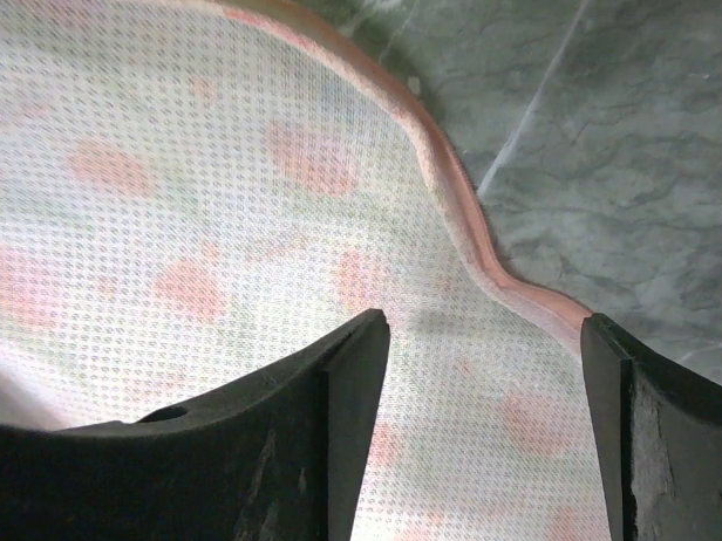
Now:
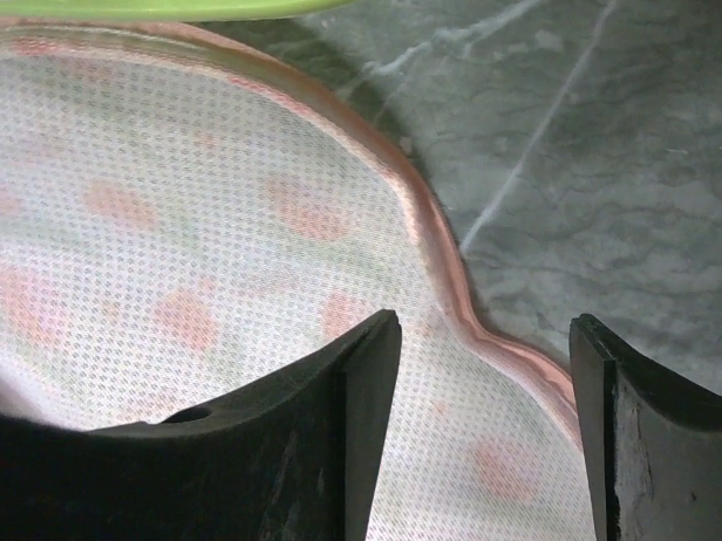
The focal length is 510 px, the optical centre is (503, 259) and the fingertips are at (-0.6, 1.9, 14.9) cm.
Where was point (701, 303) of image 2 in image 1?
out of view
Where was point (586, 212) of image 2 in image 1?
[606, 146]
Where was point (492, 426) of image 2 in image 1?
[521, 380]
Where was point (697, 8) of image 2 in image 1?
out of view
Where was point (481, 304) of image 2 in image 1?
[503, 252]
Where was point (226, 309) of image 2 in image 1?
[233, 277]
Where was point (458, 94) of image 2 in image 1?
[467, 26]
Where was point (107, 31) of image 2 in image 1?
out of view
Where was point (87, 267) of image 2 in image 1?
[79, 241]
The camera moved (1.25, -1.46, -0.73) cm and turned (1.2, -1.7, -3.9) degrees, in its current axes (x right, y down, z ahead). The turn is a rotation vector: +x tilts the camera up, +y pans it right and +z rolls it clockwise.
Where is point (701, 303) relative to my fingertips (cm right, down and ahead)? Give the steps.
Match in image 1: out of view, so can't triangulate
Depth by eye: about 17.5 cm
Right of the camera = (x - centre x) * depth / focal length = (701 - 503) * 17.5 / 510 = 6.8 cm
Down from the camera = (y - centre y) * depth / focal length = (303 - 259) * 17.5 / 510 = 1.5 cm
From the fingertips = (right, down, depth) - fingertips = (6.8, 1.5, 17.5) - (-0.6, 1.9, 14.9) = (7.4, -0.4, 2.6) cm
Is that point where the fingertips would close? no
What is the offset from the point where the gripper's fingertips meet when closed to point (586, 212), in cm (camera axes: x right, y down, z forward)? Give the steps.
Match in image 1: (606, 146)
Lens distortion: small
Without the rotation = (606, 146) rotated by (-1.2, 1.7, 3.9) degrees = (628, 164)
Shift in y = 164 - 212 = -48 px
Pixels from centre = 164 - 259 = -95 px
Depth = (focal length * move down - pixels from centre * move ahead) / shift = (510 * (-1.46) - (-95) * (-0.73)) / (-48) = (-744.6 - 69.35) / (-48) = -813.95 / (-48) = 17.0 cm
Right of the camera = (x - centre x) * depth / focal length = (586 - 503) * 17.0 / 510 = 2.8 cm
Down from the camera = (y - centre y) * depth / focal length = (212 - 259) * 17.0 / 510 = -1.6 cm
From the fingertips = (right, down, depth) - fingertips = (2.8, -1.6, 17.0) - (-0.6, 1.9, 14.9) = (3.4, -3.5, 2.1) cm
Is that point where the fingertips would close? no
